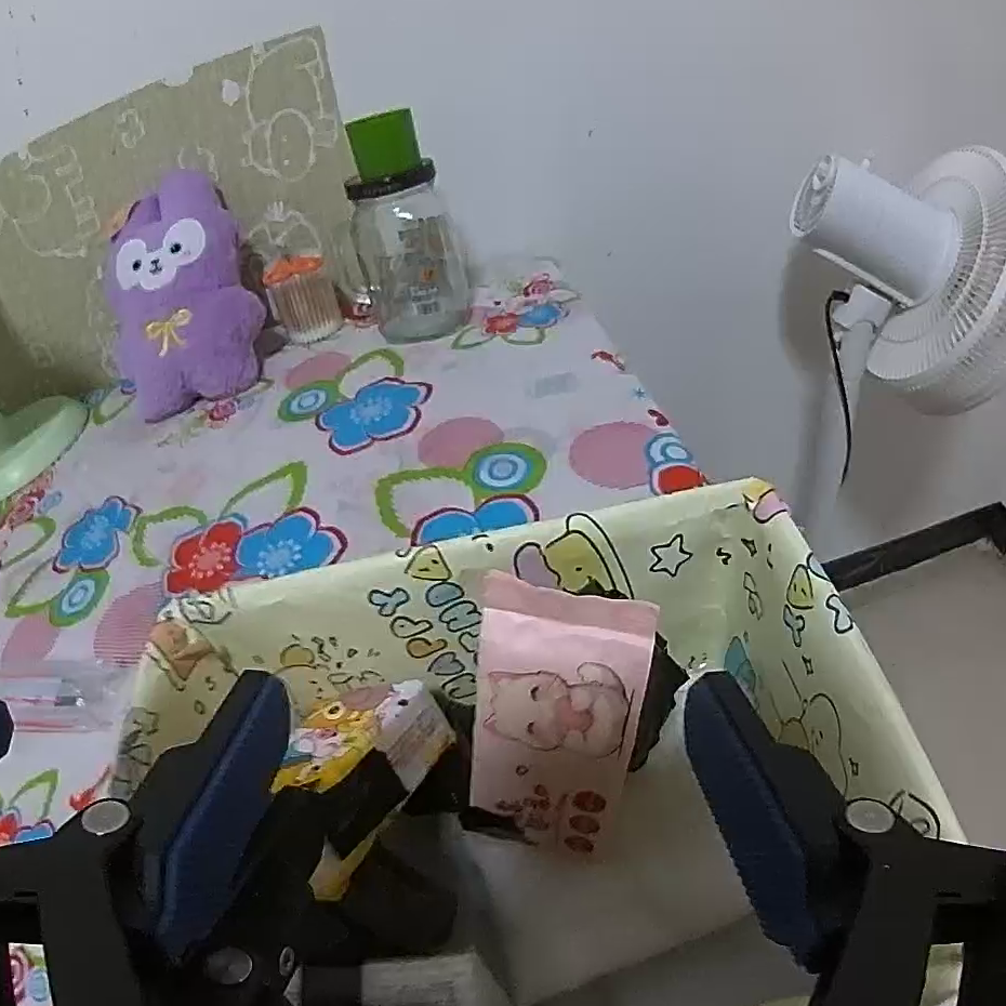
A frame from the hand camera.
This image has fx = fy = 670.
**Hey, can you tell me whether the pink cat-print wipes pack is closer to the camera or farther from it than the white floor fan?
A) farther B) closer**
B)

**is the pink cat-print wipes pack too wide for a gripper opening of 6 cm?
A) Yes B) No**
B)

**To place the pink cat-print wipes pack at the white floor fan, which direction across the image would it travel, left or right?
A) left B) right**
B)

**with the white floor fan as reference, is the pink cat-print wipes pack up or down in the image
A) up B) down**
B)

